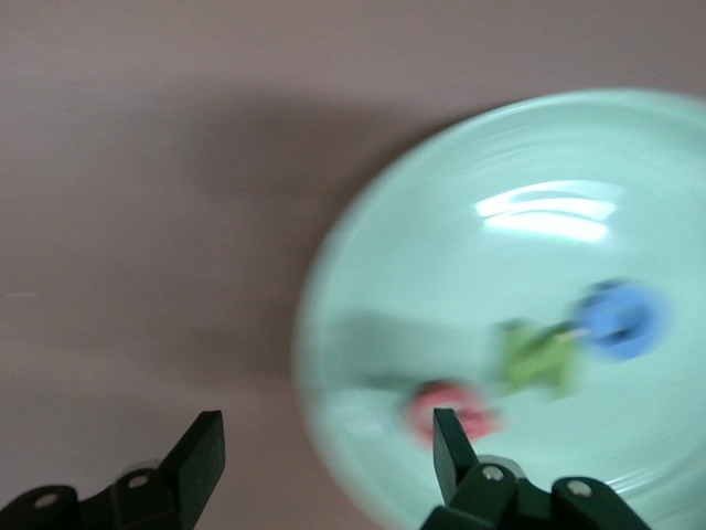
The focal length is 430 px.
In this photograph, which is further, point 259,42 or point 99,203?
point 99,203

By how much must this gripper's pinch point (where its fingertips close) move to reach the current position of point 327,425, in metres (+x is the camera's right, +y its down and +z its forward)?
(-0.001, 0.007, 0.014)

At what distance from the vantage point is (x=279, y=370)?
200mm

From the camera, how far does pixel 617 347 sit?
0.176m

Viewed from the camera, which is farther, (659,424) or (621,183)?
(659,424)

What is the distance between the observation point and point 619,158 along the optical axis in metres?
0.159

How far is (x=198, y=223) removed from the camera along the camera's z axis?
0.615 feet

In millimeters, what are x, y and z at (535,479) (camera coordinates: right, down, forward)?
(84, 100, 199)

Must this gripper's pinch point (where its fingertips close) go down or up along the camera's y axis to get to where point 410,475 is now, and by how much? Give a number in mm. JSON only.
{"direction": "down", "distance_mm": 35}

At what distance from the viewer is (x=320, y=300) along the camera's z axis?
165 mm

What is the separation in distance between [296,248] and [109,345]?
0.106m

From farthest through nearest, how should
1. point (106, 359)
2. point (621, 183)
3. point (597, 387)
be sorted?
point (106, 359) > point (597, 387) > point (621, 183)

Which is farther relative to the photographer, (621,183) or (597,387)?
(597,387)

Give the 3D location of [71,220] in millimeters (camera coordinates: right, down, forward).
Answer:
(-129, -21, 192)

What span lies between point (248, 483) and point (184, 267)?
0.375 feet

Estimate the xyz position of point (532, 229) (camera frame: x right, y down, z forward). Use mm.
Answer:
(71, -15, 172)

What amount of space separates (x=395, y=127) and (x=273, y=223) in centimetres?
6.5

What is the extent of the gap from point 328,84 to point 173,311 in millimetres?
123

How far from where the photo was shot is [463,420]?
0.189m

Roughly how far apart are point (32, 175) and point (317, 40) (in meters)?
0.140

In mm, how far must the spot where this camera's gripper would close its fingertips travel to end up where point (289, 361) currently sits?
43

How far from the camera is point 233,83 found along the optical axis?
17.3 centimetres

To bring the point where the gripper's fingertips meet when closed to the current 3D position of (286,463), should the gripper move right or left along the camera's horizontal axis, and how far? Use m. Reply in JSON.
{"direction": "left", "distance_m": 0.024}

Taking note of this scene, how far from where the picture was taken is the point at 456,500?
0.313 ft

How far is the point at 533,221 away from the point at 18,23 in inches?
8.86

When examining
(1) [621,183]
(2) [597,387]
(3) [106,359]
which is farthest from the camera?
(3) [106,359]

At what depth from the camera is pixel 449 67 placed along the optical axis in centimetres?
16.4
